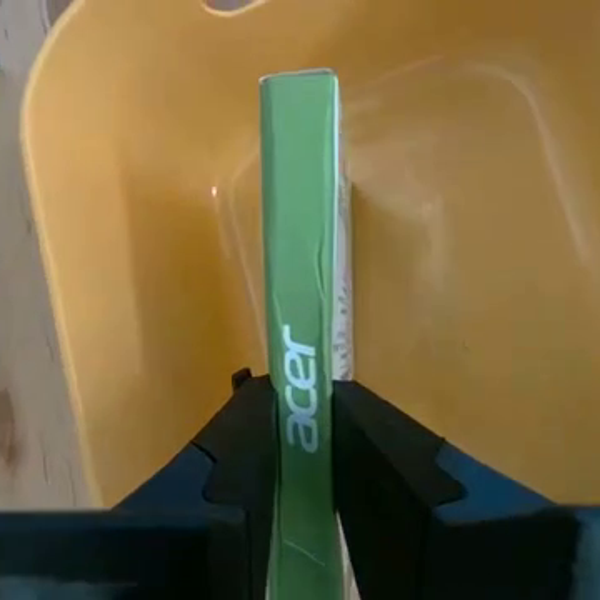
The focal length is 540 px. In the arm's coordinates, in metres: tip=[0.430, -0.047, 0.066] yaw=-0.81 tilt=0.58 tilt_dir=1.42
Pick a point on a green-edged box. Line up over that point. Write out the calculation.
Green-edged box: at (299, 250)
Going straight down, the gripper lands at: (307, 395)
Gap right in the image ~ 0.005 m
Gap up in the image ~ 0.026 m
Image right, in the arm's axes = (cos(yaw), sin(yaw)) = (cos(-0.81), sin(-0.81)) = (0.689, -0.724)
Image up, in the arm's axes = (-sin(yaw), cos(yaw)) = (0.724, 0.689)
Move = gap right * image right + gap up * image up = 0.005 * (0.689, -0.724) + 0.026 * (0.724, 0.689) = (0.022, 0.014) m
Target = tip + move = (0.430, -0.047) + (0.022, 0.014) = (0.452, -0.033) m
Length of the move = sqrt(0.022**2 + 0.014**2) = 0.026 m
Lined up to begin with (within 0.02 m)? 0.026 >= 0.02, so no
